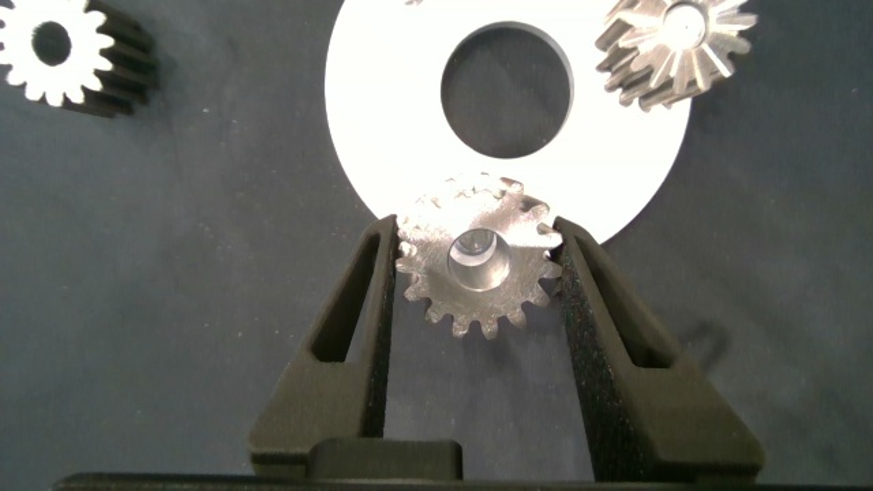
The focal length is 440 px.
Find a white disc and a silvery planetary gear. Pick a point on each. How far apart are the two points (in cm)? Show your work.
White disc: pixel (595, 175), depth ≈ 17.0 cm
Silvery planetary gear: pixel (77, 47), depth ≈ 15.3 cm
Offset across the image ≈ 19.1 cm
Depth offset = 17.0 - 15.3 = 1.7 cm
Straight-line distance = sqrt(offset across the image^2 + depth offset^2) = sqrt(19.1^2 + 1.7^2) = 19.2 cm
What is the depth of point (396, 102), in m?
0.17
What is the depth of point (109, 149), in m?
0.18
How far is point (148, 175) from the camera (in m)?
0.18
